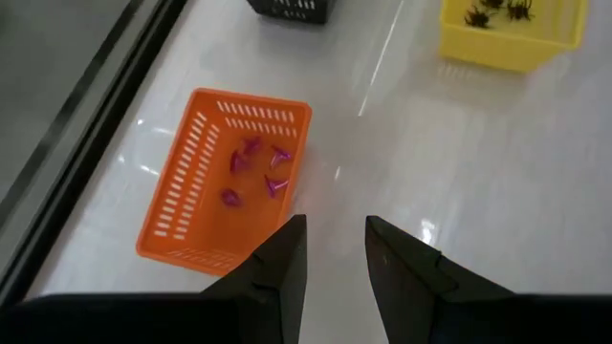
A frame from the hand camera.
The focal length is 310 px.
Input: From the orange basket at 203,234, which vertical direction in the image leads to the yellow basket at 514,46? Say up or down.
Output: up
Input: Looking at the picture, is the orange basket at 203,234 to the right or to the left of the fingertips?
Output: left
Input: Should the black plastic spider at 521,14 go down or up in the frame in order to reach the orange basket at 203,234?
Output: down
